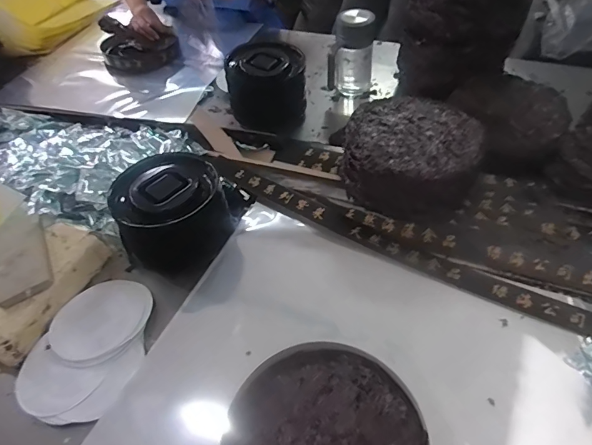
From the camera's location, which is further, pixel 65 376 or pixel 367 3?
pixel 367 3

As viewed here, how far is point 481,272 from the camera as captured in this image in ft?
1.884

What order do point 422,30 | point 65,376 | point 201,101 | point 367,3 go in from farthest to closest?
point 367,3
point 201,101
point 422,30
point 65,376

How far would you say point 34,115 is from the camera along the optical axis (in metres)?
0.929

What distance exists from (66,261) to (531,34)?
1.679 metres

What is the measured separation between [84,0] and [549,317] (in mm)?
1673

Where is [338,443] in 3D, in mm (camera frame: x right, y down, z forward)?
(43, 224, 409)

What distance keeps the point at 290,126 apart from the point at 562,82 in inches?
25.16

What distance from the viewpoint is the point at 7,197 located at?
0.693m

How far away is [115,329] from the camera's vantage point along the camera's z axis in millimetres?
555

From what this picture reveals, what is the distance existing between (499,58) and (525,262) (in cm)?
47.8

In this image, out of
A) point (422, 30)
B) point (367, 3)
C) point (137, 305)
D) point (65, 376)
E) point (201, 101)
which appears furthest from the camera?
point (367, 3)

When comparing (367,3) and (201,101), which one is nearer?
(201,101)

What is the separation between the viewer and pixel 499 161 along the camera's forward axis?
2.247 feet

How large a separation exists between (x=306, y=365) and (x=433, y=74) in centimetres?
64.1

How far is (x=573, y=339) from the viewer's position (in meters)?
0.495

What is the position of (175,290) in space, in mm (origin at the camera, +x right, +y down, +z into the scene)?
(-182, 102, 610)

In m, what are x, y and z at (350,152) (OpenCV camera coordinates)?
(0.082, -0.106, 0.612)

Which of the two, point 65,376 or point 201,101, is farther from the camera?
point 201,101

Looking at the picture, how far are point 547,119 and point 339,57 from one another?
0.414 metres

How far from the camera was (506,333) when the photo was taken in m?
0.518

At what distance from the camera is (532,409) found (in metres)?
0.477

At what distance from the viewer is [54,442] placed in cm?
48.1
